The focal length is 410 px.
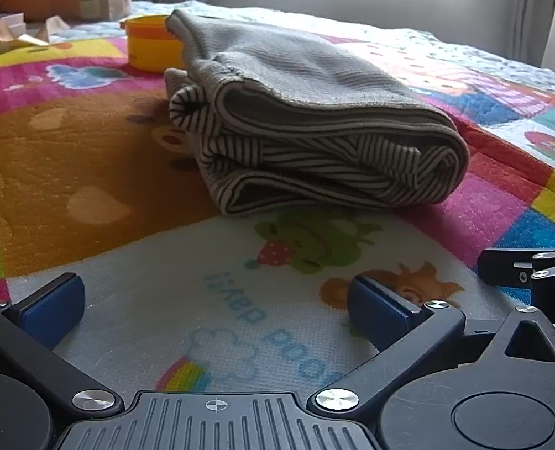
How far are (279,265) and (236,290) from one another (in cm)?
2.5

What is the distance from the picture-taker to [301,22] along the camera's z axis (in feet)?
3.096

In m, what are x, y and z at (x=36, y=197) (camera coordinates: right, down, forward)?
(-0.122, -0.012, 0.185)

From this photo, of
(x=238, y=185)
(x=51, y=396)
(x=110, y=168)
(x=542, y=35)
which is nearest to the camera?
(x=51, y=396)

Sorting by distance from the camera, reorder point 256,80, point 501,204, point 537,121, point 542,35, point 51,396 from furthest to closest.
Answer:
point 542,35
point 537,121
point 501,204
point 256,80
point 51,396

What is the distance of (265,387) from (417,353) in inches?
2.25

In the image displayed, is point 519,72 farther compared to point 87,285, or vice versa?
point 519,72

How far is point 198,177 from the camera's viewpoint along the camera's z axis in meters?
0.225

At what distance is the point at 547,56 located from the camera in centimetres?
112.8

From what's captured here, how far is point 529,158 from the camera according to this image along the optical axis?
0.949ft

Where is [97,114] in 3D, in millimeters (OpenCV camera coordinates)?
(-130, -79, 272)

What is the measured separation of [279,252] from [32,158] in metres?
0.156

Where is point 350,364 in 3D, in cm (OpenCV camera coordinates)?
(2.6, 4.7, 13.4)

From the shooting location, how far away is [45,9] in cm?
76.5

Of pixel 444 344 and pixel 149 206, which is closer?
pixel 444 344

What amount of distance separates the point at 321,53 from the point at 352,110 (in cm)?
9.0

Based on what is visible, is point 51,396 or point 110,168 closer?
point 51,396

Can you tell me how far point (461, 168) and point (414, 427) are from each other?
0.657ft

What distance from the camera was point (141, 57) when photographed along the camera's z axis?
41.9 centimetres

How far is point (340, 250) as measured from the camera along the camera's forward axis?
0.625ft

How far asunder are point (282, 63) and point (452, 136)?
10.9 centimetres

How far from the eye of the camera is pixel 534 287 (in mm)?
140

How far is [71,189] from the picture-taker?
19.6 centimetres
